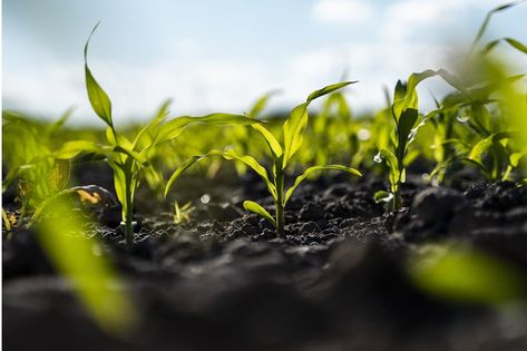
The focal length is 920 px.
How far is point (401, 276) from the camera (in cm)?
57.0
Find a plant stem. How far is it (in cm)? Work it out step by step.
Pixel: (128, 211)
Endpoints: (127, 174), (128, 244)
Apparent size = sqrt((128 - 127)**2 + (244 - 174)**2) = 70 px
Physical size ~ 5.8 cm
Depth = focal length * physical size / apparent size = 920 * 5.8 / 70 = 76.2 cm
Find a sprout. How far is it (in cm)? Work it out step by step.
Pixel: (276, 159)
Endpoints: (165, 191), (352, 81)
Apparent size = sqrt((352 - 165)**2 + (191 - 81)**2) = 217 px
Physical size ~ 18.8 cm
Depth = focal length * physical size / apparent size = 920 * 18.8 / 217 = 79.7 cm
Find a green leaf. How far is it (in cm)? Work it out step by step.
Pixel: (211, 118)
Endpoints: (158, 132), (255, 119)
Apparent size = sqrt((255 - 158)**2 + (132 - 119)**2) = 98 px
Physical size ~ 7.9 cm
Depth = focal length * physical size / apparent size = 920 * 7.9 / 98 = 74.2 cm
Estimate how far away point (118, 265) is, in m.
0.601
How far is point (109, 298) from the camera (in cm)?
54.5
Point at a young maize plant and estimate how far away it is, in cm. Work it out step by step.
Pixel: (133, 149)
Endpoints: (57, 156), (253, 120)
Apparent size = sqrt((253 - 57)**2 + (156 - 120)**2) = 199 px
Physical size ~ 16.3 cm
Depth = focal length * physical size / apparent size = 920 * 16.3 / 199 = 75.4 cm
